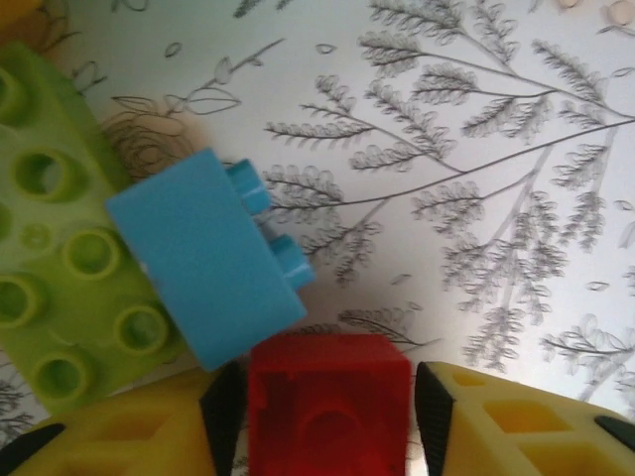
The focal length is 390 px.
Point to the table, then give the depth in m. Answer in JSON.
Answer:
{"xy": [476, 198], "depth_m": 0.102}

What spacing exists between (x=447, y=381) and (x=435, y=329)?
0.025 meters

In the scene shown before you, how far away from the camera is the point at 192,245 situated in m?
0.062

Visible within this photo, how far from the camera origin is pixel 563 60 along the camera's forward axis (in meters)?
0.104

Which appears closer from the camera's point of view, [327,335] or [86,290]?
[86,290]

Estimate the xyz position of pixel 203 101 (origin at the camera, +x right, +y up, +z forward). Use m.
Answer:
(-0.028, 0.032, 0.091)

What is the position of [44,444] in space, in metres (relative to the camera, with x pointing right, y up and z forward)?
(-0.042, -0.031, 0.058)

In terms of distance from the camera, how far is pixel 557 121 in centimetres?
10.4

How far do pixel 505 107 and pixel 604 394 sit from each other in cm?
8.6

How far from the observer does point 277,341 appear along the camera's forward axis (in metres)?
0.090

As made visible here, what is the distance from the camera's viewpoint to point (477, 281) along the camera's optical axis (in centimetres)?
10.3

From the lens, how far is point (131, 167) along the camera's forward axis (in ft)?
0.292

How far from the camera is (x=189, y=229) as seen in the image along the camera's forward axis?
6.2cm

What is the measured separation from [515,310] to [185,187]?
9.1cm

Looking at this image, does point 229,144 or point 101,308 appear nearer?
point 101,308

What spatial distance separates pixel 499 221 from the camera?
10.3 cm

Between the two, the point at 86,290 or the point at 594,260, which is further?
the point at 594,260

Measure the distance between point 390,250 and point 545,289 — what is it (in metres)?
0.046
